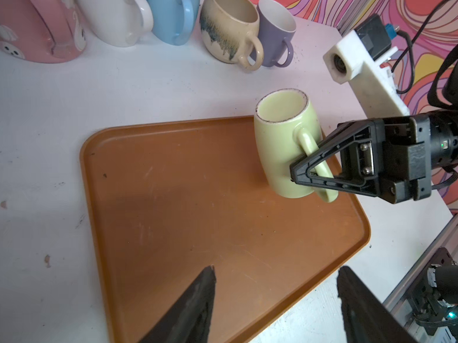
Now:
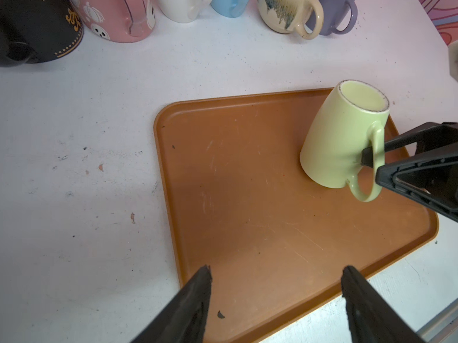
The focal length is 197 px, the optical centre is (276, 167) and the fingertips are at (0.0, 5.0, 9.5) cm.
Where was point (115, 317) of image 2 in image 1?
out of view
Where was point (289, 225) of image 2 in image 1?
[237, 247]
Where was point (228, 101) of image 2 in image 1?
[169, 127]
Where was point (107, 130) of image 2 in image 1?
[16, 160]
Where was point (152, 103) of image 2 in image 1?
[79, 129]
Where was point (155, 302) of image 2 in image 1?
out of view
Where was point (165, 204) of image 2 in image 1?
[93, 241]
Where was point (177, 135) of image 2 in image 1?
[109, 163]
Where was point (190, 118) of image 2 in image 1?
[126, 144]
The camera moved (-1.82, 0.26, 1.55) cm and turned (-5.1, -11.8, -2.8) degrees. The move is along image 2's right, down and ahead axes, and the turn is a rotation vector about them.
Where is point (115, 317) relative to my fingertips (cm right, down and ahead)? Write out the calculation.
In image 1: out of view, so can't triangulate
Estimated depth ≈ 18.0 cm
Right of the camera ≈ -14.7 cm
Down from the camera ≈ 12.9 cm
Offset = (right, down, depth) - fingertips = (-14.7, 12.9, 18.0) - (0.0, 5.0, 9.5) = (-14.7, 7.9, 8.5) cm
Between the fingers? no
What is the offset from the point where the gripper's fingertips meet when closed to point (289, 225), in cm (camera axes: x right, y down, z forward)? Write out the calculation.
In image 1: (237, 247)
Lens distortion: small
Corrected for the turn = (237, 247) rotated by (5.1, 11.8, 2.8) degrees = (275, 225)
Disparity in x = 275 - 289 = -14 px
Pixels from centre = 275 - 276 = -1 px
Depth = (focal length × move right - pixels from centre × move ahead) / disparity = (197 × (-1.82) - (-1) × 1.55) / (-14) = (-358.54 - (-1.55)) / (-14) = -356.99 / (-14) = 25.5 cm
Right of the camera ≈ 1.7 cm
Down from the camera ≈ 7.0 cm
Offset = (right, down, depth) - fingertips = (1.7, 7.0, 25.5) - (0.0, 5.0, 9.5) = (1.7, 2.0, 16.0) cm
Between the fingers? no
